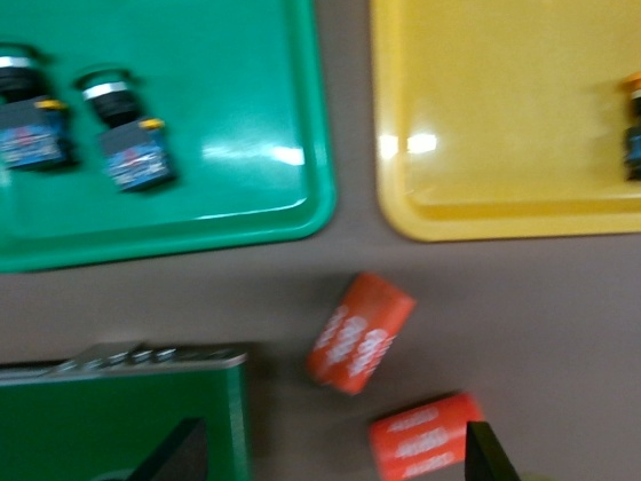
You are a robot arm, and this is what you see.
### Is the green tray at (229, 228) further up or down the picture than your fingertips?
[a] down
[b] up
b

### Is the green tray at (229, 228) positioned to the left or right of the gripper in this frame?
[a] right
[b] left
b

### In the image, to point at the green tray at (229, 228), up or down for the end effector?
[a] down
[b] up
b

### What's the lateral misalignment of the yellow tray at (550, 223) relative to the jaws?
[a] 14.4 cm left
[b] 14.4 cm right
b

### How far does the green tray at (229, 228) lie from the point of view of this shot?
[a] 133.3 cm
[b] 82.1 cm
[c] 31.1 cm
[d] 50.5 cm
c

